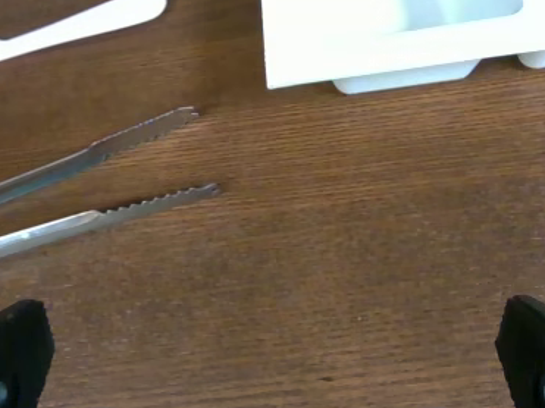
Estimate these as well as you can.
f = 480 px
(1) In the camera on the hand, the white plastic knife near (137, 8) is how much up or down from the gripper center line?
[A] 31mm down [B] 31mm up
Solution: B
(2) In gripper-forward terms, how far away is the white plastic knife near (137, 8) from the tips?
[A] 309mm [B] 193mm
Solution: B
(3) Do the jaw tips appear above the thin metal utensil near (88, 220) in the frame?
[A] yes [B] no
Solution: B
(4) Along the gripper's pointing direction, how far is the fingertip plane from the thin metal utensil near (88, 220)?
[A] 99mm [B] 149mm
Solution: A
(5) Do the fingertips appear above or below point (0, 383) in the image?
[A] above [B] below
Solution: A
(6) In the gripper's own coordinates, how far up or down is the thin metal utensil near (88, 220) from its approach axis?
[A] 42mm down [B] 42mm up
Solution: A
